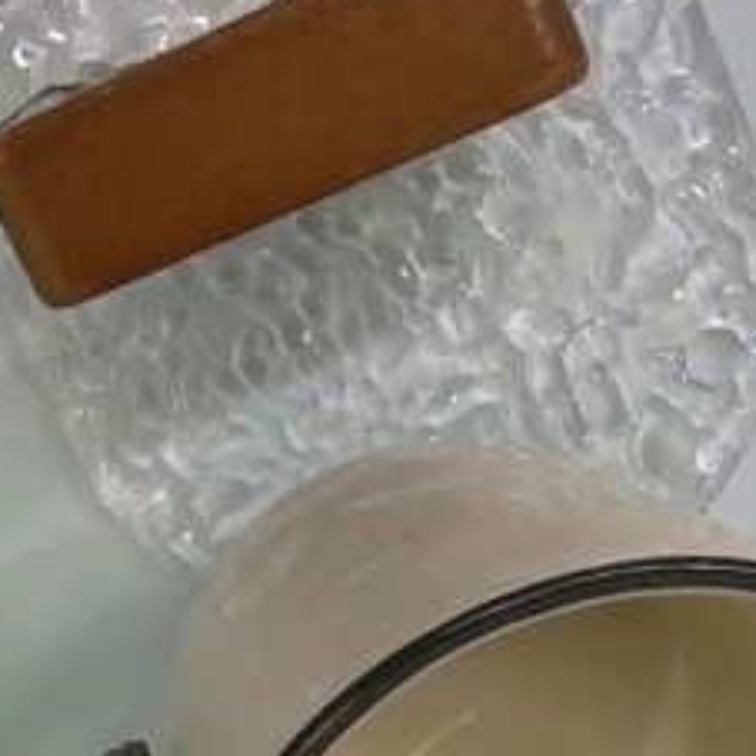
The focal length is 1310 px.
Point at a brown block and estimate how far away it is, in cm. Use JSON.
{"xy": [437, 34], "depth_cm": 12.4}
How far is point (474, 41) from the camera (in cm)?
12.3
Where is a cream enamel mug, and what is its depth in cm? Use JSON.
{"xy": [647, 724], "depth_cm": 15.5}
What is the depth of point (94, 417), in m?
0.24
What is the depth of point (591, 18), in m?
0.20
